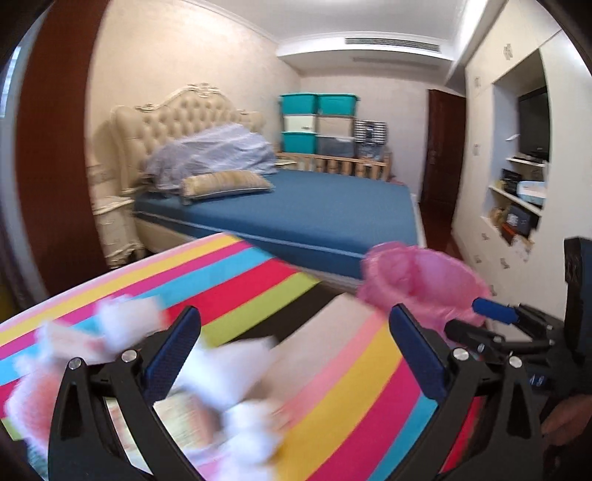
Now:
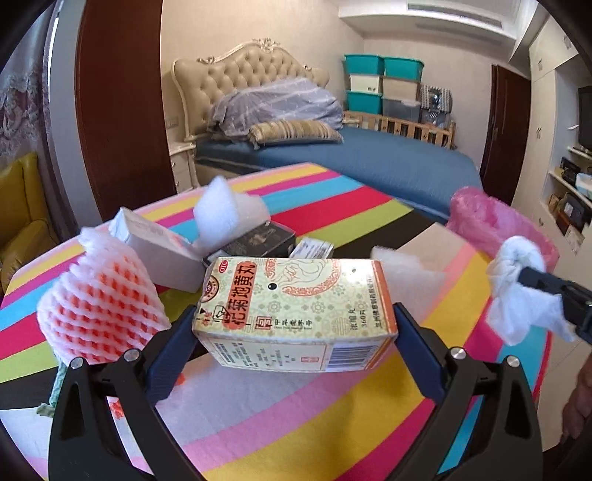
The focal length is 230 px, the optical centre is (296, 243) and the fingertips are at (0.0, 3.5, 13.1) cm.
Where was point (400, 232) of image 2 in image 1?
[299, 313]
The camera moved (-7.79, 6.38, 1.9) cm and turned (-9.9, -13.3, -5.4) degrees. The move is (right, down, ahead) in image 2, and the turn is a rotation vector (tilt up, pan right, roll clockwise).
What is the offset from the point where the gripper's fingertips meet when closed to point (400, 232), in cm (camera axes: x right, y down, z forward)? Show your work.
Match in image 1: (299, 313)
Lens distortion: too large to triangulate
Depth: about 29.0 cm
Right of the camera: about 14.3 cm
Down from the camera: about -1.6 cm
Offset = (right, down, depth) - fingertips = (14.3, -1.6, 29.0) - (0.0, 3.5, 13.1) = (14.3, -5.1, 15.9) cm
Is that point where the fingertips would close? no
